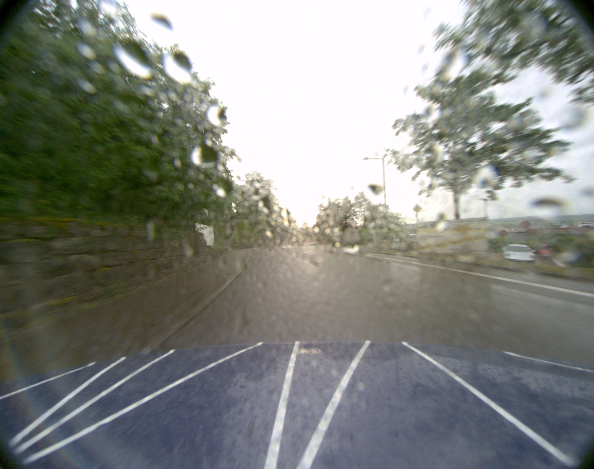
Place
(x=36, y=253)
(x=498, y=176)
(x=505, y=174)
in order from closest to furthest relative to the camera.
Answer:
(x=36, y=253), (x=505, y=174), (x=498, y=176)

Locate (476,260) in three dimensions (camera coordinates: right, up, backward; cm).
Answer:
(790, -102, -925)

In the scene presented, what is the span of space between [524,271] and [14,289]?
12793 mm

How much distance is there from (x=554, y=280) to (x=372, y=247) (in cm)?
2012

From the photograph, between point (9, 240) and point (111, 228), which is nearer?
point (9, 240)

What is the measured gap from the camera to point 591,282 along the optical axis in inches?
204

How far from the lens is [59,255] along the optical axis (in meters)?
4.67

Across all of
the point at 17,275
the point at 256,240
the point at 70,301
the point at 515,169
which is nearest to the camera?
the point at 17,275

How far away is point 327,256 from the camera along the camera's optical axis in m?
15.7

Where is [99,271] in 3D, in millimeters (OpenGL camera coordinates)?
(-5357, -926, -5632)

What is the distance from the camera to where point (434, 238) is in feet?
37.2

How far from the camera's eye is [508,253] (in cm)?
1797

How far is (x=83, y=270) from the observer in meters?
5.04

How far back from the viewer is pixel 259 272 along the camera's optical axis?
10.1 m

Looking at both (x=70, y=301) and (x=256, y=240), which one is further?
(x=256, y=240)

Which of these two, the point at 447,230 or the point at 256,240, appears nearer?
the point at 447,230

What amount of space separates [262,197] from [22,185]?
69.1 m

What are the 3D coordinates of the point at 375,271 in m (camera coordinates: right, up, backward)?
(3.24, -1.45, -8.76)

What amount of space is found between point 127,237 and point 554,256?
101ft

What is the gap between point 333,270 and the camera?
9.47m

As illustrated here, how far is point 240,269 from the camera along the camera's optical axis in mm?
10716

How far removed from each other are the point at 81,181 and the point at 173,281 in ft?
13.6

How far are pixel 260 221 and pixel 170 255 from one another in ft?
193
